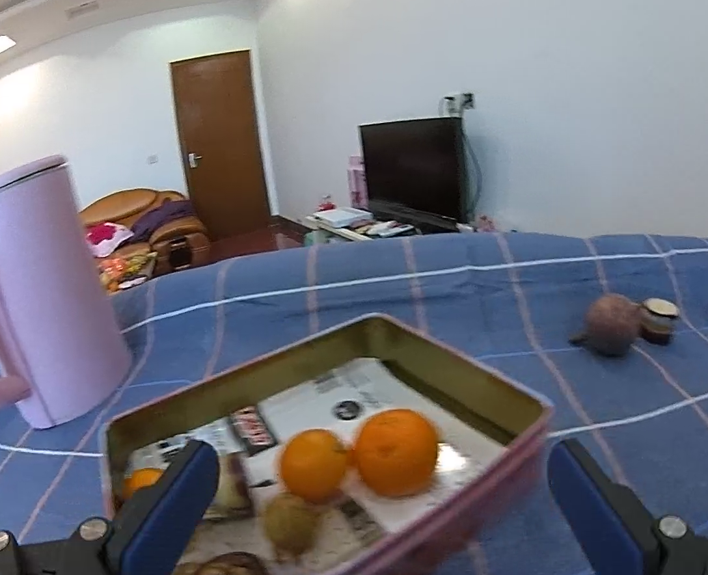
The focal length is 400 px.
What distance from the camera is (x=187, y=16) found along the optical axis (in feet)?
10.675

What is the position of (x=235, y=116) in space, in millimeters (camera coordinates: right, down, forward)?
(-1266, -1840, 3846)

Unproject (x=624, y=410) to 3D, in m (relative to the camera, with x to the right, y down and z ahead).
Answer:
(0.175, 0.076, 0.206)

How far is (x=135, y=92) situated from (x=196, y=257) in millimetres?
2036

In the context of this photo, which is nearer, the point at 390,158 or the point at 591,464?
the point at 591,464

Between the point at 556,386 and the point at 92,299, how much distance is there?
0.381m

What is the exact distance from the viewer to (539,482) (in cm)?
17.1

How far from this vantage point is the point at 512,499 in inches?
6.21

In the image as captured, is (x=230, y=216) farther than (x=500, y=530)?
Yes

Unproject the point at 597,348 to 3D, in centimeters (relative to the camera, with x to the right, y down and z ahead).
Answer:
(19.0, 4.4, 26.7)

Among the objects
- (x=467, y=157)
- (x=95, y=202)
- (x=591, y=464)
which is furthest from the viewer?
(x=95, y=202)

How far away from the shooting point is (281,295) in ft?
1.158

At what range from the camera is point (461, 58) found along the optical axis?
146.5 centimetres

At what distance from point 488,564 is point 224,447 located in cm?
16.6

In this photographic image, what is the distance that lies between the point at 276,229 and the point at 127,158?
1.801 m

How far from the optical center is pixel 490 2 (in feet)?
3.977

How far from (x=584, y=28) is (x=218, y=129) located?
3.666 metres

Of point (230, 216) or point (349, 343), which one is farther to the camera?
point (230, 216)

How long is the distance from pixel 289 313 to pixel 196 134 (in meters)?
4.061

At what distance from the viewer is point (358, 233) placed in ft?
6.347

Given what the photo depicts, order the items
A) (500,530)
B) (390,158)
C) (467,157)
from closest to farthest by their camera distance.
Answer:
1. (500,530)
2. (467,157)
3. (390,158)

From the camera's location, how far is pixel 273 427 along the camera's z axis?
0.239 metres

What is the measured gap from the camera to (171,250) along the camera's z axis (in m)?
2.904
